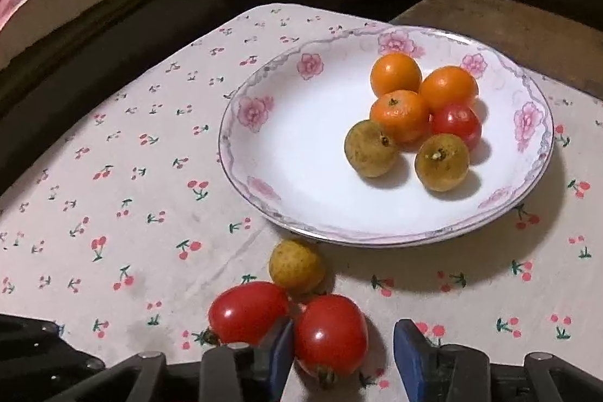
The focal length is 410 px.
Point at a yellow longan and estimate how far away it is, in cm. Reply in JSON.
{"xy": [296, 264], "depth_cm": 17.6}
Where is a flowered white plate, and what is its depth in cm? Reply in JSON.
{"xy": [296, 159], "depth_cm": 23.1}
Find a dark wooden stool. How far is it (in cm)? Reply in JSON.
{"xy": [529, 29], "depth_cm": 33.1}
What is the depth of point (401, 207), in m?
0.204
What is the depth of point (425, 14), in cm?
36.3
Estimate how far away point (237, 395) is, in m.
0.076
